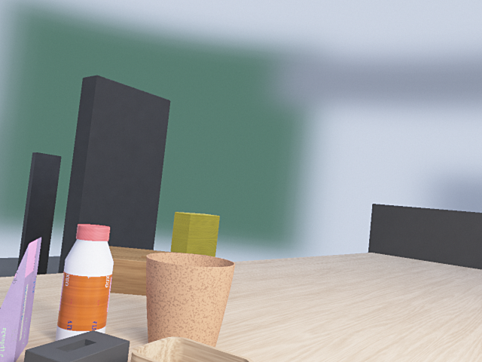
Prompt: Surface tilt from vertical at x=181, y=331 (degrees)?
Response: 9

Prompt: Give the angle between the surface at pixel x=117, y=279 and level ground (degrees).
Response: 90

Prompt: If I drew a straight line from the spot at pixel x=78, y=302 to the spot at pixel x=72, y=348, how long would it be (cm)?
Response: 5.5

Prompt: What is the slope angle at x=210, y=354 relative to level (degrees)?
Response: 90

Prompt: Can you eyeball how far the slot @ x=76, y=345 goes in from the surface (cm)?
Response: 0.5

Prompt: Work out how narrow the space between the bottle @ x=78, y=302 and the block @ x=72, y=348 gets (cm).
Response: 1.6

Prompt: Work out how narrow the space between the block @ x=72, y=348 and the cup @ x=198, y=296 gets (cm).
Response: 4.1

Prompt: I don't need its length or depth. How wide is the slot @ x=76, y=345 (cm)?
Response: 1.3

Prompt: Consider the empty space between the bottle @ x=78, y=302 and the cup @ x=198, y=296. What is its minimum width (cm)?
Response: 3.1

